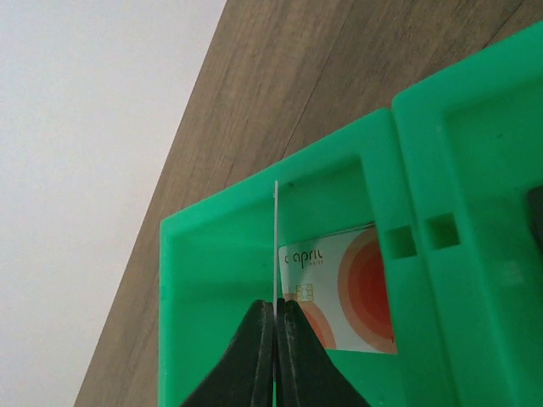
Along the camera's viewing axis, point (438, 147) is 7.1cm out.
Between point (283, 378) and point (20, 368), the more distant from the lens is point (20, 368).
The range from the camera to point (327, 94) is 20.4cm.
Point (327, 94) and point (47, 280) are 33.9cm apart.
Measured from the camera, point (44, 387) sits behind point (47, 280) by 5.7cm.
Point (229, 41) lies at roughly 30.1cm from the camera.
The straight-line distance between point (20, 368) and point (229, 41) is 42.3cm.
